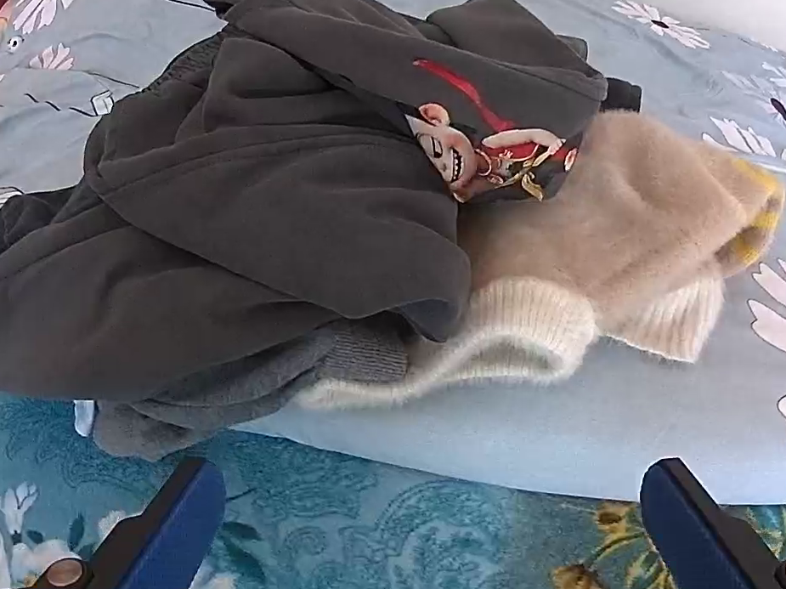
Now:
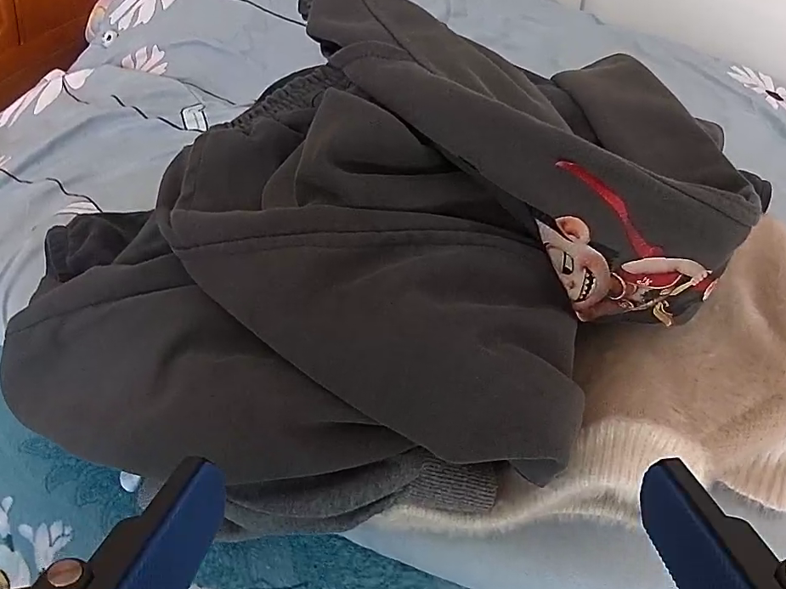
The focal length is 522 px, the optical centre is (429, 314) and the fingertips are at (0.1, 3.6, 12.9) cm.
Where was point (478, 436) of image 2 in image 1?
[377, 289]
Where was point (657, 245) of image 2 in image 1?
[509, 119]
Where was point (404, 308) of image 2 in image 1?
[301, 196]
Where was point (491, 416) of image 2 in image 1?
[385, 271]
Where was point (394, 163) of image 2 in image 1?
[284, 88]
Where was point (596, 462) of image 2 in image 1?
[489, 315]
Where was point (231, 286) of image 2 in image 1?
[155, 212]
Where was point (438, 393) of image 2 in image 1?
[340, 262]
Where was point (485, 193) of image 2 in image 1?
[363, 104]
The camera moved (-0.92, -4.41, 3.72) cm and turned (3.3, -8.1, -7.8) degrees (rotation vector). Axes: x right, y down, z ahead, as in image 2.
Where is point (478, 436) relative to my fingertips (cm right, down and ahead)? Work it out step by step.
In image 1: (377, 289)
Lens distortion: small
Corrected for the turn = (377, 289) rotated by (-3.3, 8.1, 7.8) degrees = (453, 317)
Shift in y = 317 − 436 = -119 px
Pixels from centre = 317 − 314 = 3 px
Depth = (focal length × move down − pixels from centre × move ahead) / shift = (522 × (-4.41) − 3 × 3.72) / (-119) = (-2302.02 − 11.16) / (-119) = -2313.18 / (-119) = 19.4 cm
Right of the camera = (x − centre x) × depth / focal length = (478 − 429) × 19.4 / 522 = 1.8 cm
Down from the camera = (y − centre y) × depth / focal length = (436 − 314) × 19.4 / 522 = 4.5 cm
From the fingertips = (right, down, depth) − fingertips = (1.8, 4.5, 19.4) − (0.1, 3.6, 12.9) = (1.7, 0.9, 6.5) cm
Would the fingertips close on that exact spot? no
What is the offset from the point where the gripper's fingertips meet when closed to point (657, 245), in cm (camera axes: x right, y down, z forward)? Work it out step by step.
In image 1: (509, 119)
Lens distortion: too large to triangulate
Depth by eye ≈ 20.6 cm
Right of the camera ≈ 9.7 cm
Down from the camera ≈ -2.9 cm
From the fingertips = (right, down, depth) − fingertips = (9.7, -2.9, 20.6) − (0.1, 3.6, 12.9) = (9.6, -6.5, 7.7) cm
Would the fingertips close on that exact spot? no
